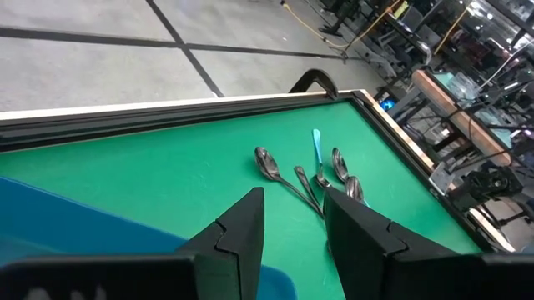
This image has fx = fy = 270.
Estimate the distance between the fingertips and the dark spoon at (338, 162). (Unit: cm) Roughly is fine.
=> 39 cm.
